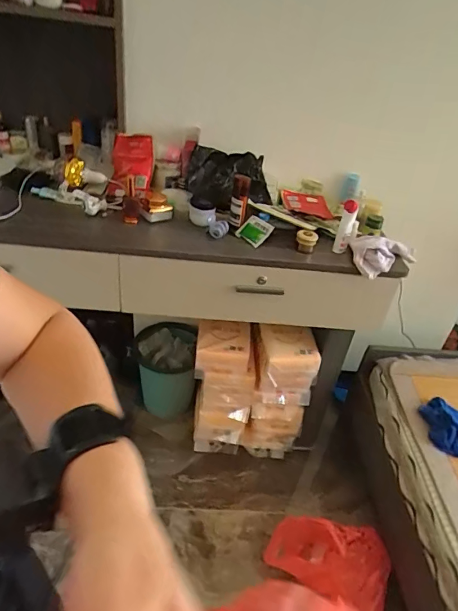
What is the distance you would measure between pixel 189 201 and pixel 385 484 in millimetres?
1323

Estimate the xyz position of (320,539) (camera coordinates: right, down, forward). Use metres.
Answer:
(0.236, 0.600, 1.089)

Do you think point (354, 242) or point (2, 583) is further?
point (354, 242)

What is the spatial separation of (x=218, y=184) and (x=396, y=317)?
0.757m

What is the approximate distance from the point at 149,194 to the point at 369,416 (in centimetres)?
124.0

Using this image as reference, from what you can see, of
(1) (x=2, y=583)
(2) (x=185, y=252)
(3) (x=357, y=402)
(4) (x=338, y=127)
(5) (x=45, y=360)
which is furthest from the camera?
(3) (x=357, y=402)

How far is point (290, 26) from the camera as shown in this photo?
549 mm

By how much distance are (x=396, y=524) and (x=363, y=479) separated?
7.46 inches

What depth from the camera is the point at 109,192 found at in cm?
114.5

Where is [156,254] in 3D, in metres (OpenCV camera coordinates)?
(-0.169, -0.119, 0.993)

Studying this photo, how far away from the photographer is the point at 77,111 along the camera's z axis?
119.4 cm

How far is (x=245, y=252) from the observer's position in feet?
3.304

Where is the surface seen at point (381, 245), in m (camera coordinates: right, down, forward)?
(0.371, -0.148, 1.037)

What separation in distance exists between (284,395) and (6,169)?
1.050m

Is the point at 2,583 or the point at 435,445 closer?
the point at 2,583

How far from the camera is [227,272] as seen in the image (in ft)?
3.329

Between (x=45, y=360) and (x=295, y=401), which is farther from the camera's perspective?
(x=295, y=401)

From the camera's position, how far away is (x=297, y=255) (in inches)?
40.68

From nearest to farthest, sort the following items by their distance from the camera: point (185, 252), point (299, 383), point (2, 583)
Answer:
point (2, 583)
point (185, 252)
point (299, 383)

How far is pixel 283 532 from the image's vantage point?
44.83 inches

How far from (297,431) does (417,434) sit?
1.243 ft

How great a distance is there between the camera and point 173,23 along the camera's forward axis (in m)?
0.924

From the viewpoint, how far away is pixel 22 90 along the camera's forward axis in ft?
4.110
